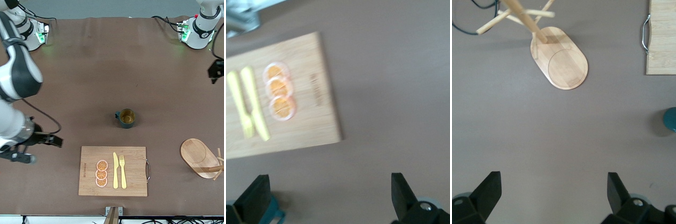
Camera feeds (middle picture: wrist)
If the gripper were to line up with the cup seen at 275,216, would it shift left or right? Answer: That's left.
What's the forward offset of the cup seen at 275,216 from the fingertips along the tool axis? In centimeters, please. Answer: 30 centimeters from the fingertips.
